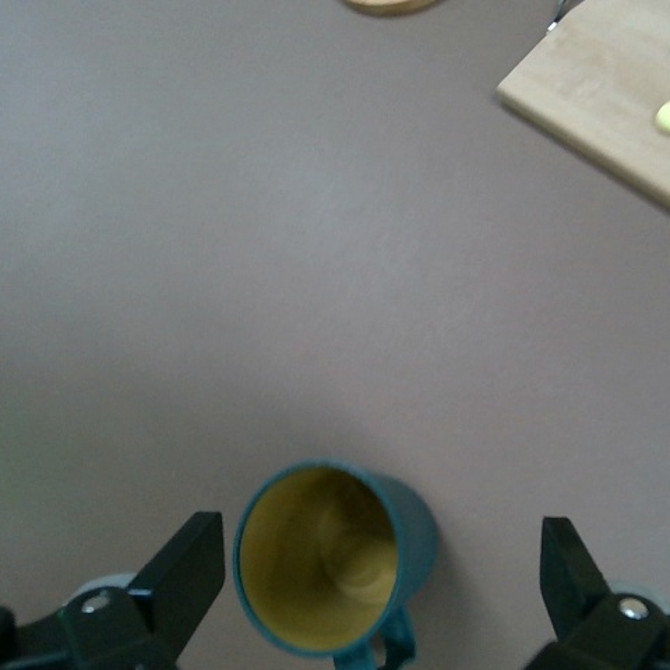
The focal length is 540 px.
> Is 0.13 meters more than the distance from the fingertips to the cup near (334, 556)? Yes or no?
no
